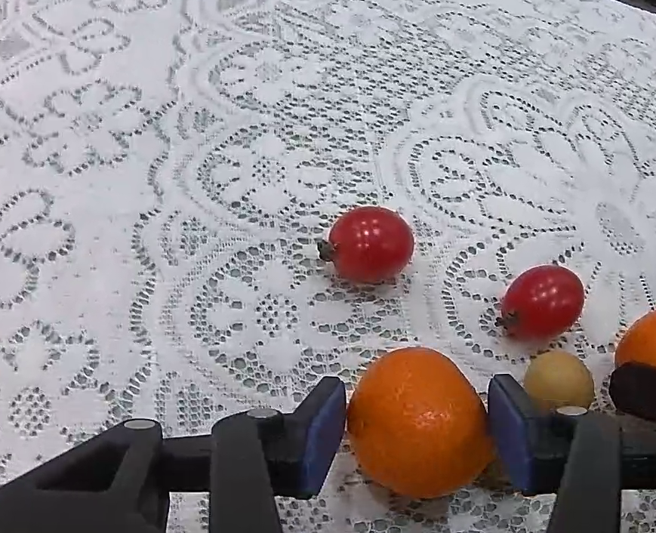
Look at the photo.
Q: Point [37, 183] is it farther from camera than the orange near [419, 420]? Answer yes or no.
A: yes
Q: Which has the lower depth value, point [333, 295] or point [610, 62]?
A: point [333, 295]
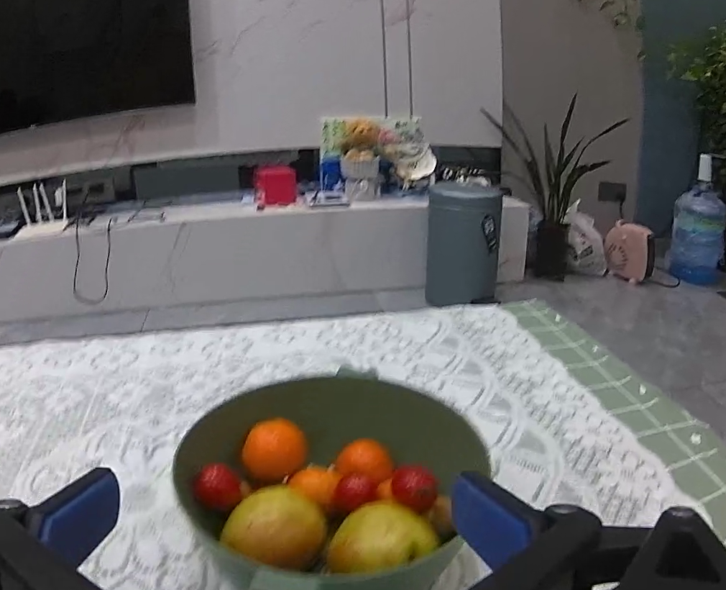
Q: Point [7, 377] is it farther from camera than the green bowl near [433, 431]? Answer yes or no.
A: yes
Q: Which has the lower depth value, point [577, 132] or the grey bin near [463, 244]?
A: grey bin near [463, 244]
